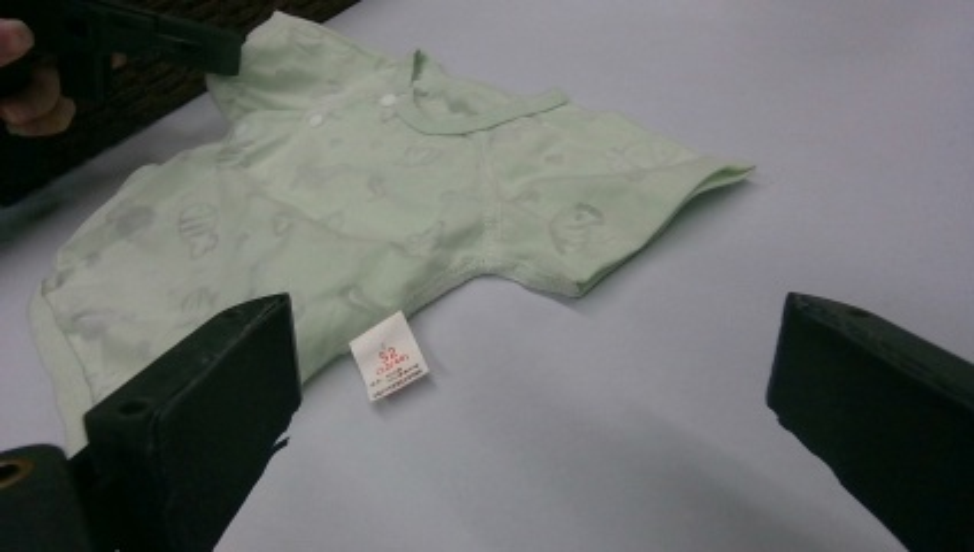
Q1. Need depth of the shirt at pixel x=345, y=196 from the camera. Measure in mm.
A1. 226 millimetres.

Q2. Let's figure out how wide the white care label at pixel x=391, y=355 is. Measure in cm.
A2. 2.1 centimetres wide.

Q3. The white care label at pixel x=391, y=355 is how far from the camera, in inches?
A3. About 6.4 inches from the camera.

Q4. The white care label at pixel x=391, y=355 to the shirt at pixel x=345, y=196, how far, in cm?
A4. About 9.4 centimetres, straight-line.

